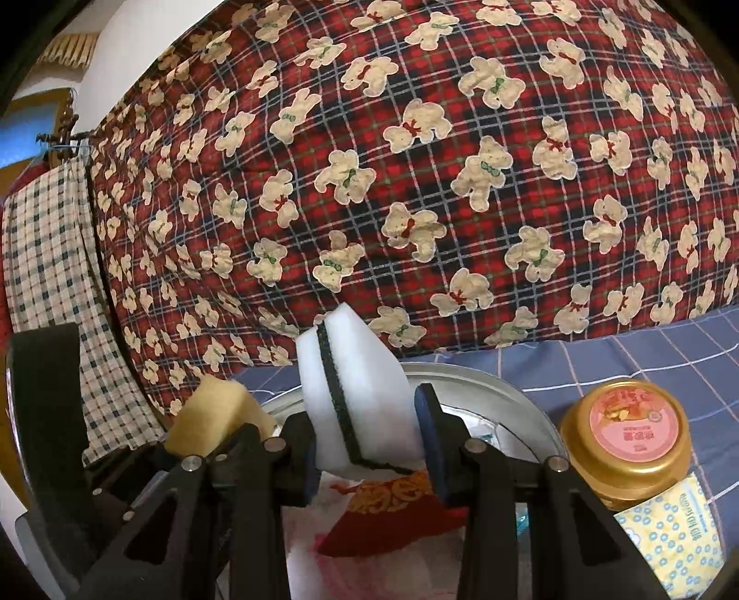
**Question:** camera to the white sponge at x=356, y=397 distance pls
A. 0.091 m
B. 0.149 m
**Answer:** A

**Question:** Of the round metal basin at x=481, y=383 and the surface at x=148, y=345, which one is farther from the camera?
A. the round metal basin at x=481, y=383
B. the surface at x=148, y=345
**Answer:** B

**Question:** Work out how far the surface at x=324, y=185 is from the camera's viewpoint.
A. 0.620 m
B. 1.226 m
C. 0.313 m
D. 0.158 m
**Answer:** C

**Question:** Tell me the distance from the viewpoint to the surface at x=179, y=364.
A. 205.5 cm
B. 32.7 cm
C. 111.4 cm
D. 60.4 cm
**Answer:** D

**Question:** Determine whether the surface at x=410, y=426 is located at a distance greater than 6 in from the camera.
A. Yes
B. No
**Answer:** B

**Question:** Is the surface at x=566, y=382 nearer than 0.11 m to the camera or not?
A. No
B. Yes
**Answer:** A

